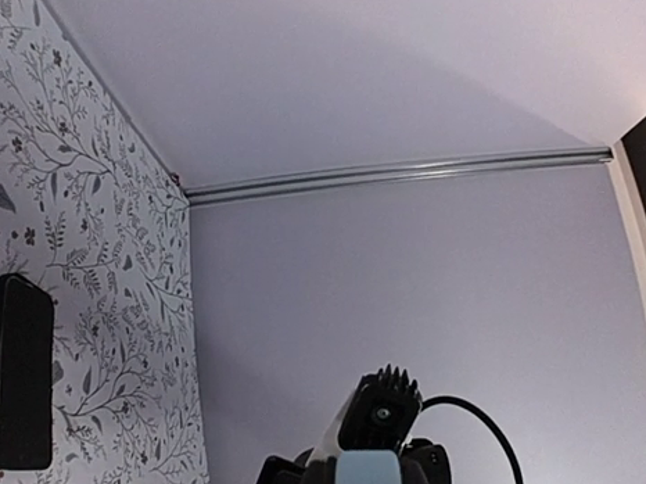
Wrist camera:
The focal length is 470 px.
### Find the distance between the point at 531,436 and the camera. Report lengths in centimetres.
80.1

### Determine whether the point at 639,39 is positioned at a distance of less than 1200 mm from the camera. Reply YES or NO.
YES

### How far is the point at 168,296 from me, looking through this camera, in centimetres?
72.0

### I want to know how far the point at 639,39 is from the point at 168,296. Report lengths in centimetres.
83.7

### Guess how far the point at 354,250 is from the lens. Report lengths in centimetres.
92.0

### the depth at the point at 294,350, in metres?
0.863

